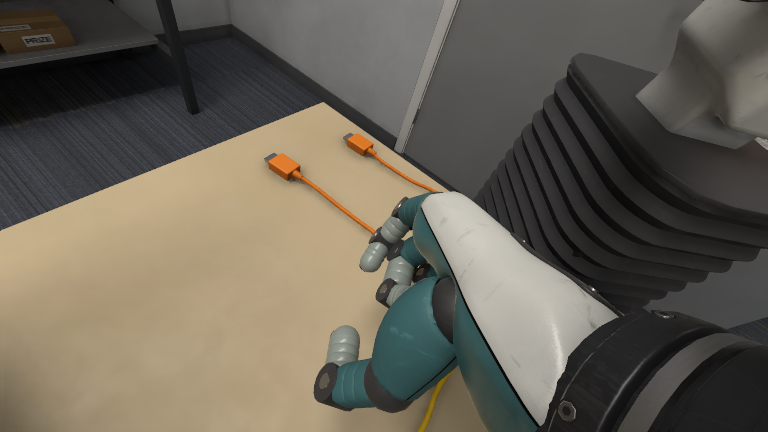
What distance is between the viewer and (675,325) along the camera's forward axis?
0.058m

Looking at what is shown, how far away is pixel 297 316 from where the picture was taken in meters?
0.240

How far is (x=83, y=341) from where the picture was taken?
197 millimetres

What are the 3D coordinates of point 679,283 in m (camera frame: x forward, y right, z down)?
(0.550, 0.541, 0.124)

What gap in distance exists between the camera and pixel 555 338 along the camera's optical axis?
0.066 m

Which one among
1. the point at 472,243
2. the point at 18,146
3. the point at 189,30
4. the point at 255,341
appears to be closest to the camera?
the point at 472,243

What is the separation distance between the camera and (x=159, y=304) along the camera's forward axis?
221 millimetres

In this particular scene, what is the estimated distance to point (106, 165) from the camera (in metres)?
1.222

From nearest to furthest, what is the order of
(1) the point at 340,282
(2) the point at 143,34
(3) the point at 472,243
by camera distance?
(3) the point at 472,243
(1) the point at 340,282
(2) the point at 143,34

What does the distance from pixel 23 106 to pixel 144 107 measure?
42.9cm

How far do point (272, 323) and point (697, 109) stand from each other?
620 millimetres

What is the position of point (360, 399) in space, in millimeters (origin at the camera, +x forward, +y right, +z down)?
(120, -9, 73)

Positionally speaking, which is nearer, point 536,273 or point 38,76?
point 536,273

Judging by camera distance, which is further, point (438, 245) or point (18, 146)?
point (18, 146)

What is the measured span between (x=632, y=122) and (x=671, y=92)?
3.65 inches

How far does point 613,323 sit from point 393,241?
0.133 meters

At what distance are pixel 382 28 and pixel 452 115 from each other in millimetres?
516

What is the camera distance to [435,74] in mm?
1373

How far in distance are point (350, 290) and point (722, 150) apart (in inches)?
24.35

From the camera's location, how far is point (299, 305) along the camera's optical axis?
0.245 metres

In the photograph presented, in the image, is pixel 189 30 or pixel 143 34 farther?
pixel 189 30

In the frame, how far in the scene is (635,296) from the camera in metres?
0.575

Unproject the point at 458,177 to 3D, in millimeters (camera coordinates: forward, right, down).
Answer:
(1593, 395, -204)
